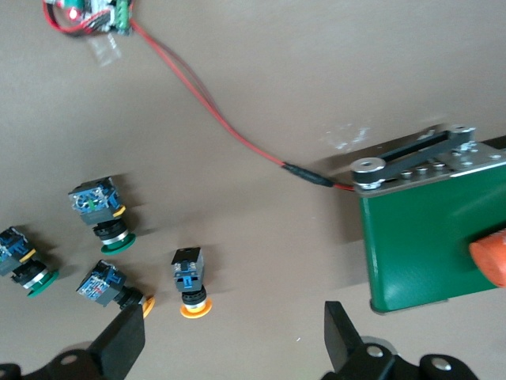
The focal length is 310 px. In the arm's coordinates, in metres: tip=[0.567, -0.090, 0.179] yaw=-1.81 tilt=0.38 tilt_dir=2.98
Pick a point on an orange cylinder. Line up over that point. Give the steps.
Orange cylinder: pixel (489, 249)
Going straight down, the gripper lands at: (239, 173)
Offset right in the picture ≈ 0.227 m
Offset up in the picture ≈ -0.047 m
Picture right, in the arm's axes = (cos(yaw), sin(yaw)) = (cos(-1.81), sin(-1.81)) = (-0.237, -0.972)
Picture up, in the arm's axes = (-sin(yaw), cos(yaw)) = (0.972, -0.237)
Move = offset right · picture right + offset up · picture up = 0.227 · (-0.237, -0.972) + (-0.047) · (0.972, -0.237) = (-0.099, -0.210) m
Goal = tip + move = (0.567, -0.090) + (-0.099, -0.210) = (0.468, -0.300) m
Distance to move = √((-0.099)² + (-0.210)²) = 0.232 m
Lined up to begin with (within 0.02 m)? 0.232 ≥ 0.02, so no
